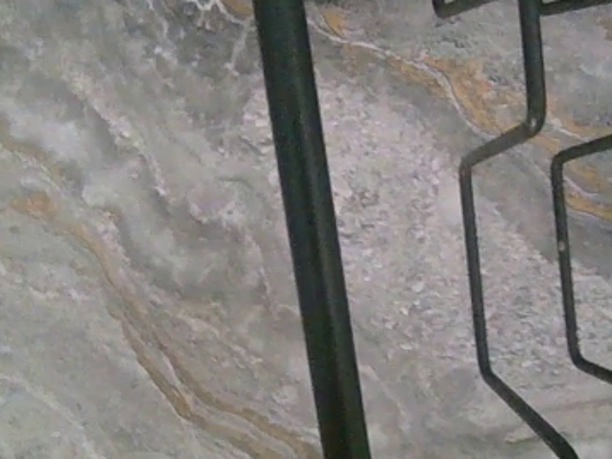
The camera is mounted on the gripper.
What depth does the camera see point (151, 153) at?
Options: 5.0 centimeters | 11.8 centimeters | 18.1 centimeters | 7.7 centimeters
18.1 centimeters

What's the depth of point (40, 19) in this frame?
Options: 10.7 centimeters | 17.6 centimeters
17.6 centimeters

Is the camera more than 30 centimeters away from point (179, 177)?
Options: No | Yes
No

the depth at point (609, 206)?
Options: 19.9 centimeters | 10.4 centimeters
19.9 centimeters

